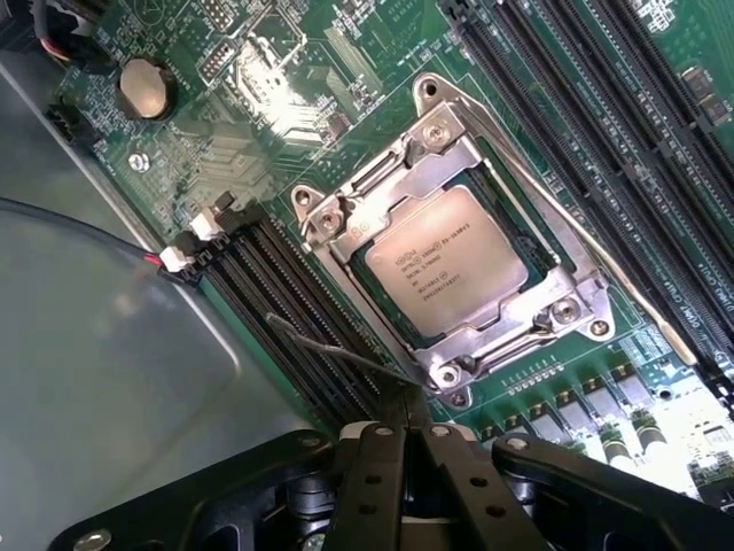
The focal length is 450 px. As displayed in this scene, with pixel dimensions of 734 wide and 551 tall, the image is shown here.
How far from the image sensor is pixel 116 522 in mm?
73

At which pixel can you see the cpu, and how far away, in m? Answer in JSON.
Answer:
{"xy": [449, 262], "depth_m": 0.149}

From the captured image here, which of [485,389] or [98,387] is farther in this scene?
[485,389]

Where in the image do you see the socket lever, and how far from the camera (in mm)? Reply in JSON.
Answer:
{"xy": [344, 352], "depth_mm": 179}

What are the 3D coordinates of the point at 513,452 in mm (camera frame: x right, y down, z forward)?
(32, 38, 99)

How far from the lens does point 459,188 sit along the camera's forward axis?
0.461 feet

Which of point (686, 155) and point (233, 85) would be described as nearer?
point (686, 155)

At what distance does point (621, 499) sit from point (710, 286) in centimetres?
8.8

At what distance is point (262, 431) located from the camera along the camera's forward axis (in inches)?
7.03

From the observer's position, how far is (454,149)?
138 mm

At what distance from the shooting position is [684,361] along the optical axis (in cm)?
14.4

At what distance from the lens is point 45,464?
0.116 m

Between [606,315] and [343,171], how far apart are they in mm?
100

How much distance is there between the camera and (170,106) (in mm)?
164

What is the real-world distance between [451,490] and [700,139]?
0.116m

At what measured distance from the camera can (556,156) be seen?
134mm

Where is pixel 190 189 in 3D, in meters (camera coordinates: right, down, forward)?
(-0.069, -0.036, 0.177)

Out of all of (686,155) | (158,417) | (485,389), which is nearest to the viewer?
(686,155)

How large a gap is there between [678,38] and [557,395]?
0.377 feet
